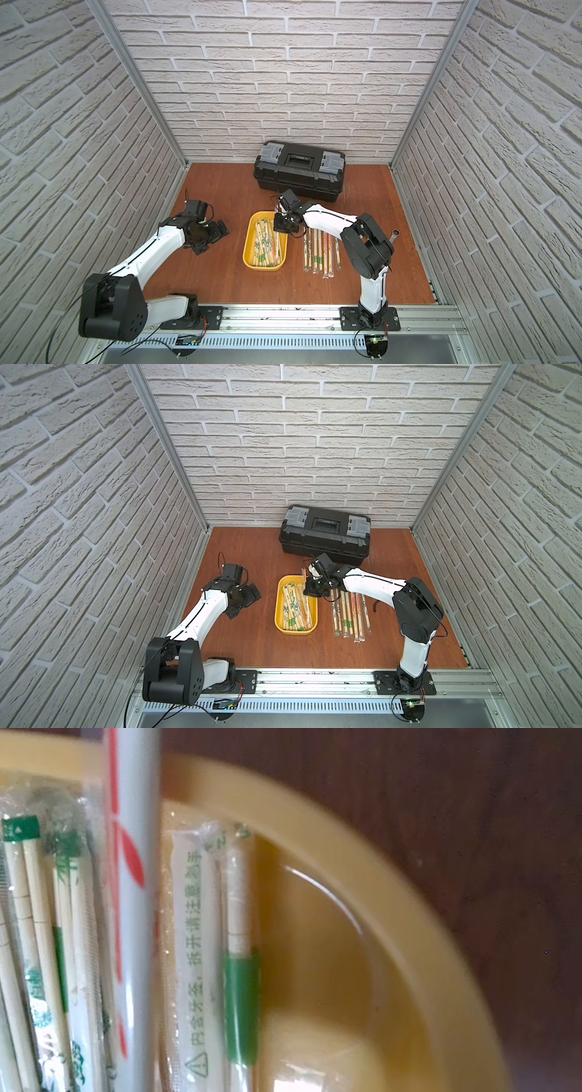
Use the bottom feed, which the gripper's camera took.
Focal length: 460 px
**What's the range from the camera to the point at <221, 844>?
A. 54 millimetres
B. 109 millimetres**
B. 109 millimetres

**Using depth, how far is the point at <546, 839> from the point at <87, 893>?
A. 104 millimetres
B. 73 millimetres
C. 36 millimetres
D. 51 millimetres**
A. 104 millimetres

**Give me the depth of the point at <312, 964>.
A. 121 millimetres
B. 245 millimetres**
A. 121 millimetres

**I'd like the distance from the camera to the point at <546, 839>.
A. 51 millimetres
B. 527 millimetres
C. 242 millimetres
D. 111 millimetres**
D. 111 millimetres

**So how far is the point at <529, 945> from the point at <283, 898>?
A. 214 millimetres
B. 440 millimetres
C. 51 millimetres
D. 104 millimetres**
C. 51 millimetres

